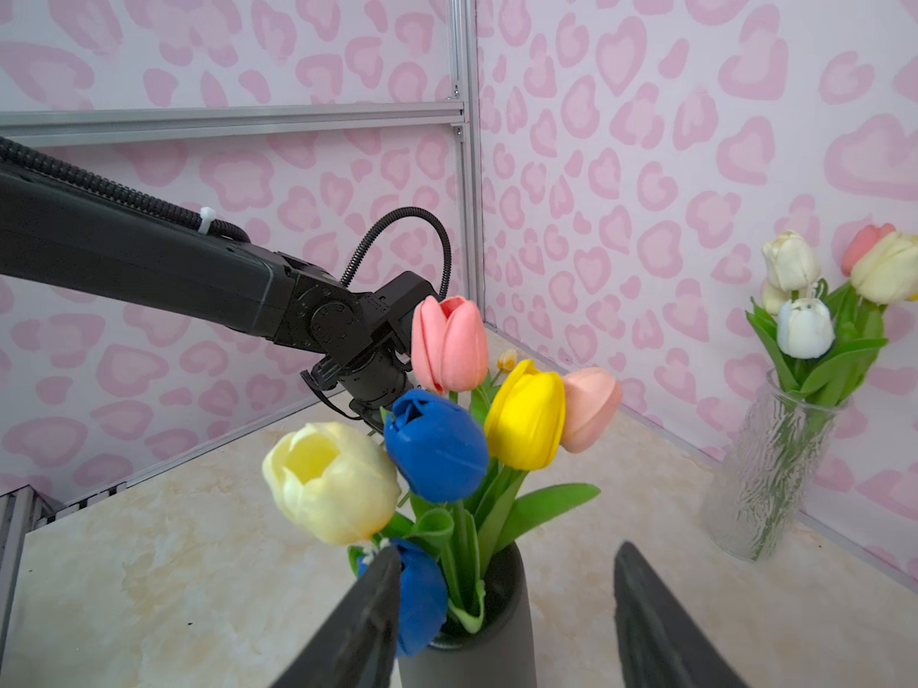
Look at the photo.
Question: Suppose the yellow tulip at (x=330, y=474) gets carried past the leaf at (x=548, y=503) to its far side. Would it go right or left across the image?
Answer: Right.

Question: Would it be a mistake to say the leaf is farther from the camera than the yellow tulip at (x=330, y=474)?
Answer: No.

Question: If the photo is rotated 180 degrees, on which side of the leaf does the yellow tulip at (x=330, y=474) appear, left or right?
Answer: Right.

Question: If an ultrasonic sensor beside the lens pinged both, which echo would return first: the yellow tulip at (x=330, y=474) or the leaf?
Answer: The yellow tulip.

